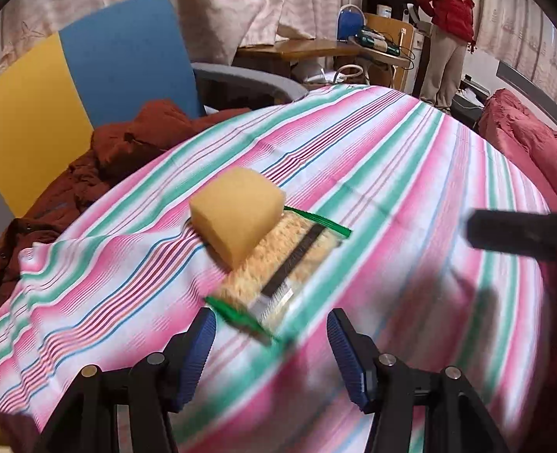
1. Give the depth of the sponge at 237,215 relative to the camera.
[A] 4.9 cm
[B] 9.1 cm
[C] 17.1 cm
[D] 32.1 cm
C
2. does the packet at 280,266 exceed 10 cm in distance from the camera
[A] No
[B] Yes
B
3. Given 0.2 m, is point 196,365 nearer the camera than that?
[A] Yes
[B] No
A
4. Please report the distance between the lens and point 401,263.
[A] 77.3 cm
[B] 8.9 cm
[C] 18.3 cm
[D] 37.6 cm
C
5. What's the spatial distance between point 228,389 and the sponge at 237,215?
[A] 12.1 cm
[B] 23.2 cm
A
